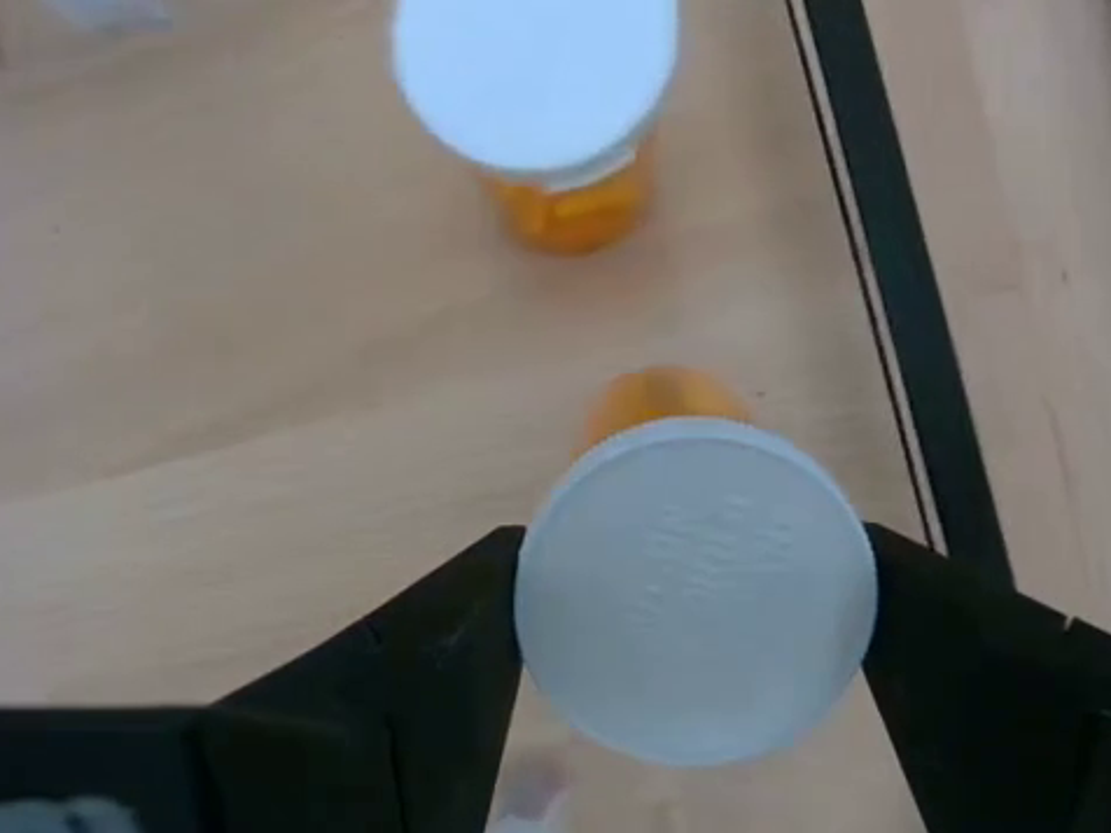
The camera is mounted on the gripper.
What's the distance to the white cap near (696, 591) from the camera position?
The camera is 3.4 inches from the white cap near (696, 591).

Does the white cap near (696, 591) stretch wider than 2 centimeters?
Yep.

